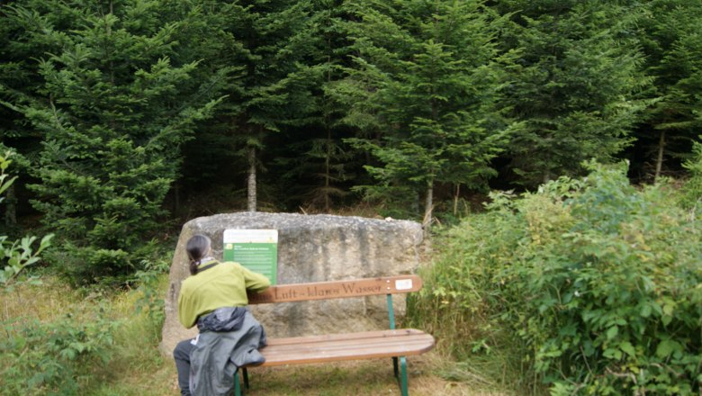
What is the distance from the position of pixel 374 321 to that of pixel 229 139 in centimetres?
806

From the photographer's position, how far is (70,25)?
9.94 m

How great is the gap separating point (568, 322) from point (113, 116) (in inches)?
292

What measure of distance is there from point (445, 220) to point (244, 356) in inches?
234

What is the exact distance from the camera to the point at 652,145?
14.1 m

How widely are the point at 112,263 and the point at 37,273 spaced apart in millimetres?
2092

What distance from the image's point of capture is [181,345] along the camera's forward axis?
4199 millimetres

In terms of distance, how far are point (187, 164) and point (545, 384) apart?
1152cm

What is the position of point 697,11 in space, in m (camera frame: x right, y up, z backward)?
(9.16, 4.94, -13.24)

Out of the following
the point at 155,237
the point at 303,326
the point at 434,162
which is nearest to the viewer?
the point at 303,326

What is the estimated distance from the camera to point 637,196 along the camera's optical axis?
3.86 meters

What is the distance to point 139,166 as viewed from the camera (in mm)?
8297

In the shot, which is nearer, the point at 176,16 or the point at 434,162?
the point at 434,162

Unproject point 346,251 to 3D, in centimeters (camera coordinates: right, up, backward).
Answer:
(-5, -55, -516)

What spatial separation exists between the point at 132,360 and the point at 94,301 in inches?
110

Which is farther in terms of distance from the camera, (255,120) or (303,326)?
(255,120)

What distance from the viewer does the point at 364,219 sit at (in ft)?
18.0

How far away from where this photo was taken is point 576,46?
959 centimetres

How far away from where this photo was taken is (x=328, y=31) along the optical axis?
1260 cm

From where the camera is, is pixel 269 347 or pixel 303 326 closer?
pixel 269 347

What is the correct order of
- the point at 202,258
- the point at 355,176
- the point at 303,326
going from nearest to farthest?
the point at 202,258 → the point at 303,326 → the point at 355,176

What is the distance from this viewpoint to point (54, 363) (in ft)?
13.4

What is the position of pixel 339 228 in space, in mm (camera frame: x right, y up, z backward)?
(-117, -312, -5188)
